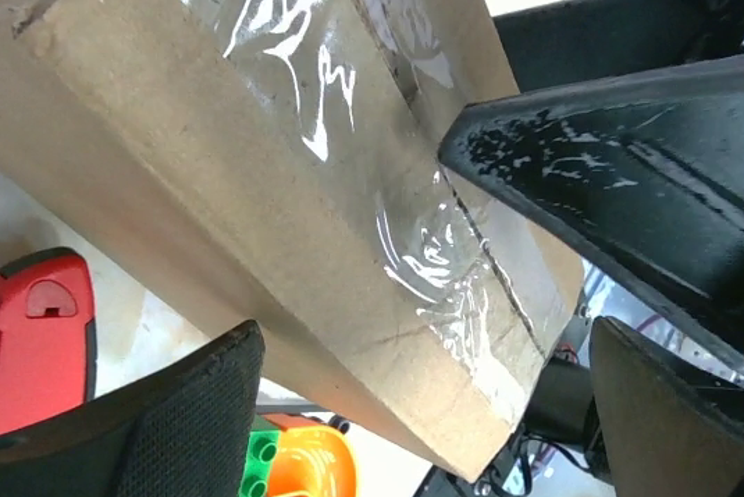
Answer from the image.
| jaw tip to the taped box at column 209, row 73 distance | 79 mm |
